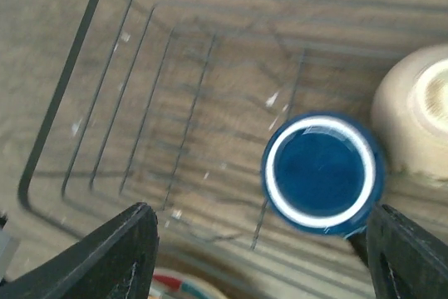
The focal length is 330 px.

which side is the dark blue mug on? right
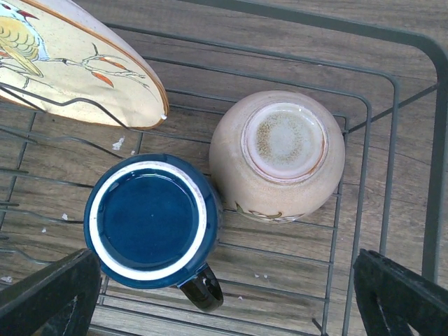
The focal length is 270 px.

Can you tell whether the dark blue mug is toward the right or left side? left
